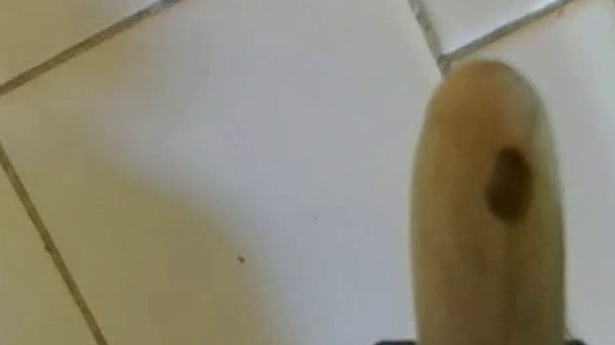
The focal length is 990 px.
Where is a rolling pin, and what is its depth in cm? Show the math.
Location: (482, 204)
Edge pixels: (417, 333), (564, 331)
Apparent size = √((564 - 417)² + (333 - 331)²) = 147 px
Actual size ≈ 2.2 cm
Depth = focal length · actual size / apparent size = 990 · 2.2 / 147 = 14.8 cm
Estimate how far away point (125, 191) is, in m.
0.244
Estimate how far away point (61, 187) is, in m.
0.246
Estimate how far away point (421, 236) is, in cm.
15.2
